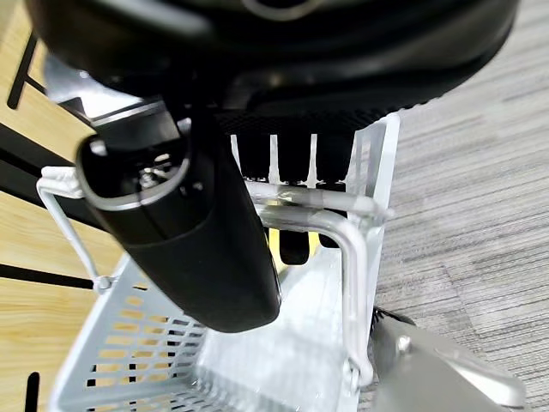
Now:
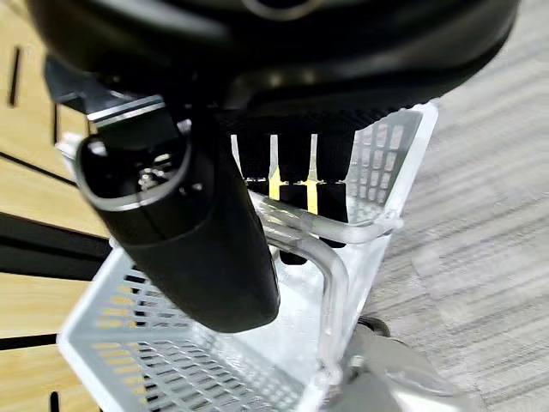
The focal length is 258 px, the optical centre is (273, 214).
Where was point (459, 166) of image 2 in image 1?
[493, 178]
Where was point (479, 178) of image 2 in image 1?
[512, 192]
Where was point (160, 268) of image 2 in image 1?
on the gripper
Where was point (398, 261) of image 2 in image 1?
[425, 263]
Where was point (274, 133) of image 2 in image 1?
on the gripper
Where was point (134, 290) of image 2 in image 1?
hidden
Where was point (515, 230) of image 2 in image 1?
out of view
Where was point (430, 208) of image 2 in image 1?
[461, 215]
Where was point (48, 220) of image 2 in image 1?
hidden
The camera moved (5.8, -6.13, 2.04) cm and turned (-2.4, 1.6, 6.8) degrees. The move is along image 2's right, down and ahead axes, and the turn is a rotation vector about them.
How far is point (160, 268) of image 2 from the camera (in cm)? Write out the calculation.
In image 1: it moves with the camera, so can't triangulate
Depth by eye: about 6.4 cm
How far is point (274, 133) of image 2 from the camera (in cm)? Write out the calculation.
In image 1: it moves with the camera, so can't triangulate
Depth by eye: about 8.3 cm
